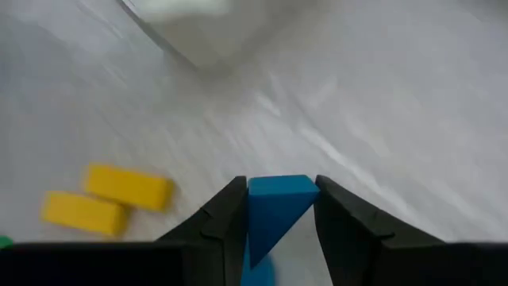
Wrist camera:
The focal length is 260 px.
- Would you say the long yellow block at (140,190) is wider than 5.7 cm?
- no
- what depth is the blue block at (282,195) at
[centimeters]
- 8.8 cm
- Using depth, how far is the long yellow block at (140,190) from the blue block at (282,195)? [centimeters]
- 15.2 cm
